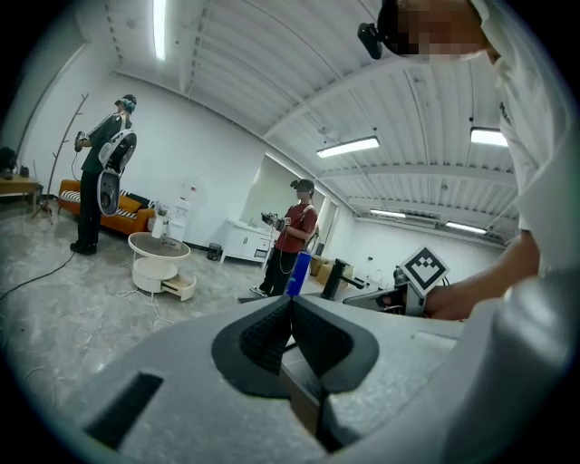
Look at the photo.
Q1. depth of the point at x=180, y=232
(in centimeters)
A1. 202.6 centimeters

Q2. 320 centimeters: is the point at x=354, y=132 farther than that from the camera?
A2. No

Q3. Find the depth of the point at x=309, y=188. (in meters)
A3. 1.536 meters

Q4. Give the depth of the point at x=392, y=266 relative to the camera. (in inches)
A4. 170.9 inches

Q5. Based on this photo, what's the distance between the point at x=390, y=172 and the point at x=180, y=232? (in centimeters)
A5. 413.0 centimeters

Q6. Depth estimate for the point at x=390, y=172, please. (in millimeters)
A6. 2297 millimeters

